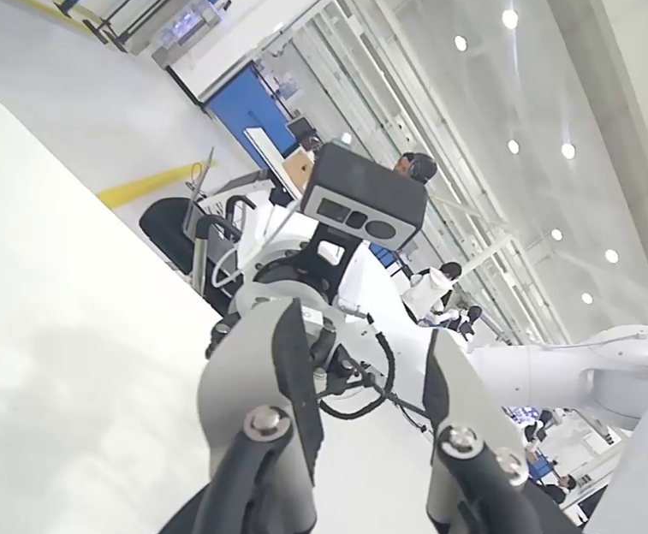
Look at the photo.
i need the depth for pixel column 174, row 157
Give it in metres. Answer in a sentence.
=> The distance from the camera to pixel column 174, row 157 is 3.65 metres.
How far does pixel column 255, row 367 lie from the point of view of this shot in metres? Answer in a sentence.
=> In camera coordinates, pixel column 255, row 367 has a depth of 0.10 metres.
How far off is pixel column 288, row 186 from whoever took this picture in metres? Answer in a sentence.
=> The camera is separated from pixel column 288, row 186 by 2.17 metres.
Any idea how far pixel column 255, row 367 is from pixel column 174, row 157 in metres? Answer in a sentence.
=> The distance separating pixel column 255, row 367 and pixel column 174, row 157 is roughly 3.85 metres.
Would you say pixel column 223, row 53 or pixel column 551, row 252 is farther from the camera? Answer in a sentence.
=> Between pixel column 223, row 53 and pixel column 551, row 252, the object deeper in the scene is pixel column 551, row 252.
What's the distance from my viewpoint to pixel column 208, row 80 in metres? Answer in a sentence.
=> By my estimate, pixel column 208, row 80 is 5.24 metres from the camera.
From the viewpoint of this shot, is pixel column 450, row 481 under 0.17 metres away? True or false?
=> true
